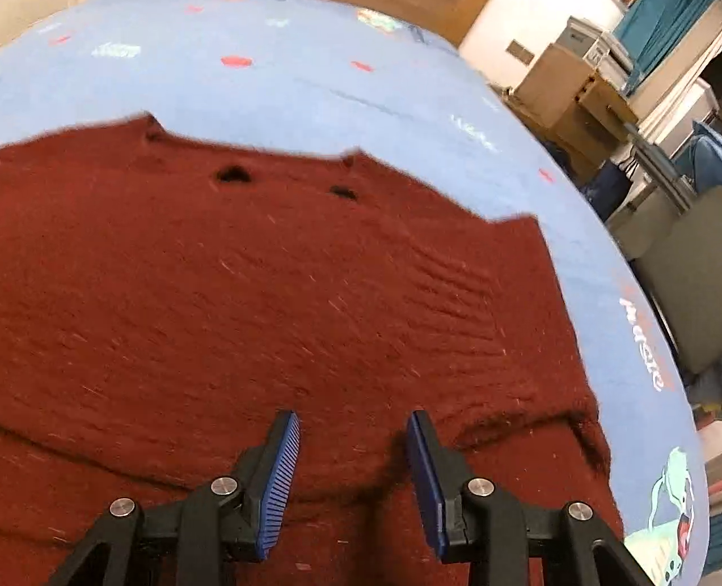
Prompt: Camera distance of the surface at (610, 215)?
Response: approx. 1437 mm

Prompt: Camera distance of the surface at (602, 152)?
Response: approx. 1490 mm

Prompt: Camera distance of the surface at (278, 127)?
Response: approx. 373 mm

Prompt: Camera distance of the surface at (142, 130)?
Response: approx. 259 mm

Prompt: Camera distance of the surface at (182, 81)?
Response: approx. 376 mm

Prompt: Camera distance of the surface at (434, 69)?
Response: approx. 862 mm

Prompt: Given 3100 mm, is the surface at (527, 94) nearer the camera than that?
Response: yes

